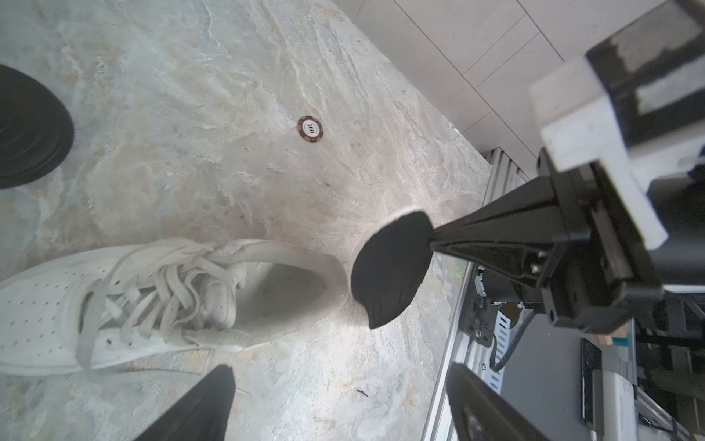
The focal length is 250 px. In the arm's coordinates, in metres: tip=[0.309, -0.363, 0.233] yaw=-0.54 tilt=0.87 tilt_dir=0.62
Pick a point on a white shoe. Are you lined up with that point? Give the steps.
White shoe: at (101, 308)
Where the gripper would land if it went straight down: (263, 335)
Offset right in the image ≈ -0.126 m
Offset up in the image ≈ 0.026 m
Image right, in the arm's axes = (cos(yaw), sin(yaw)) = (cos(-0.54), sin(-0.54)) = (0.858, -0.514)
Image up, in the arm's axes = (-sin(yaw), cos(yaw)) = (0.514, 0.858)
Move = offset right × image right + offset up × image up = -0.126 × (0.858, -0.514) + 0.026 × (0.514, 0.858) = (-0.095, 0.087) m
New position = tip + move = (0.309, -0.363) + (-0.095, 0.087) = (0.214, -0.276) m
Length of the move = √((-0.095)² + 0.087²) = 0.129 m
Lined up (within 0.02 m)? 0.129 ≥ 0.02, so no
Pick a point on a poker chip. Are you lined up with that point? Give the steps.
Poker chip: at (309, 126)
Where the gripper would land if it went straight down: (263, 335)
Offset right in the image ≈ 0.041 m
Offset up in the image ≈ 0.273 m
Image right, in the arm's axes = (cos(yaw), sin(yaw)) = (cos(-0.54), sin(-0.54)) = (0.858, -0.514)
Image up, in the arm's axes = (-sin(yaw), cos(yaw)) = (0.514, 0.858)
Move = offset right × image right + offset up × image up = 0.041 × (0.858, -0.514) + 0.273 × (0.514, 0.858) = (0.175, 0.213) m
New position = tip + move = (0.309, -0.363) + (0.175, 0.213) = (0.484, -0.150) m
Length of the move = √(0.175² + 0.213²) = 0.276 m
Lined up (within 0.02 m)? 0.276 ≥ 0.02, so no
